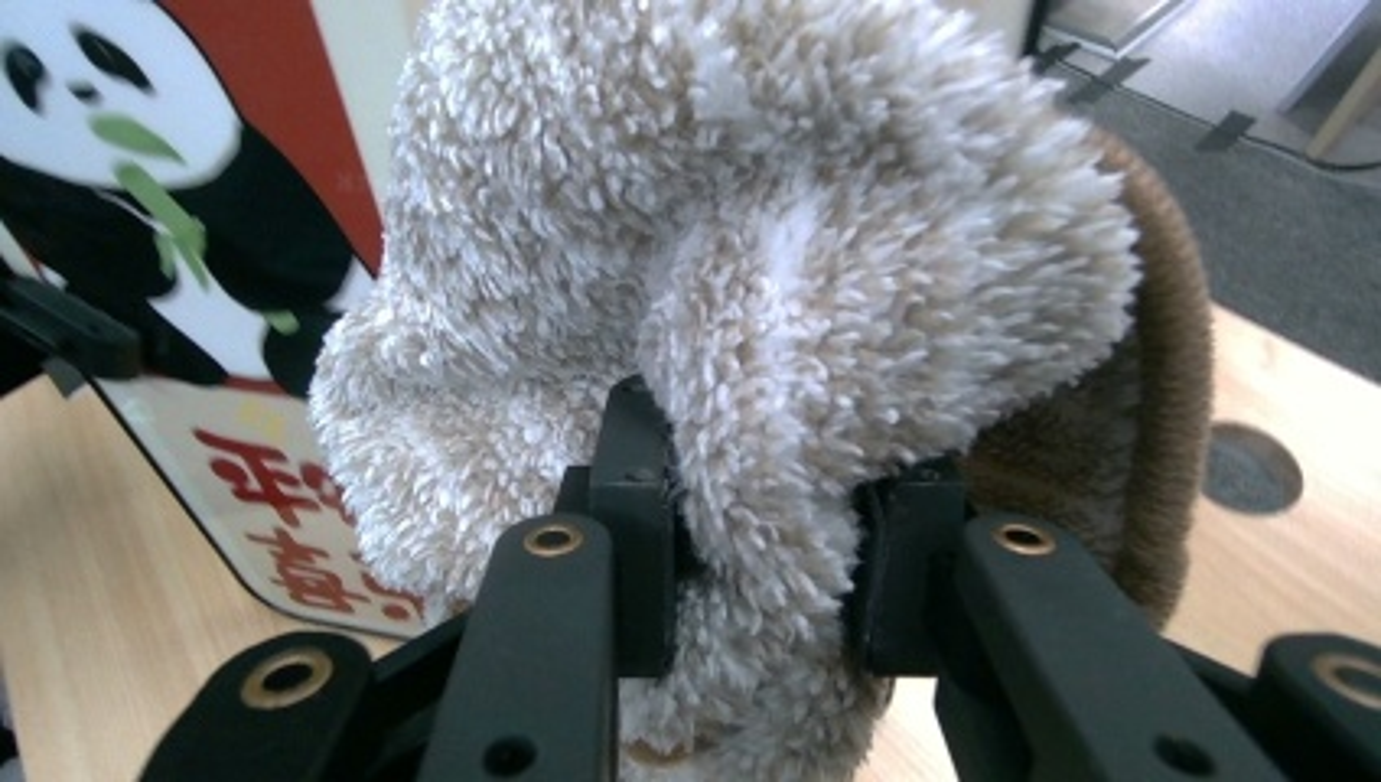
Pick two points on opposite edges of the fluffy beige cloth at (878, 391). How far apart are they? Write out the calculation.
Actual span ≈ 11.9 cm
Opposite edges: (314, 391), (1203, 391)
Apparent span = 1203 − 314 = 889 px
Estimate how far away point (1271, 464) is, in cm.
32.8
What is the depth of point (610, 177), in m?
0.076
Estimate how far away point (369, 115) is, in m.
0.169
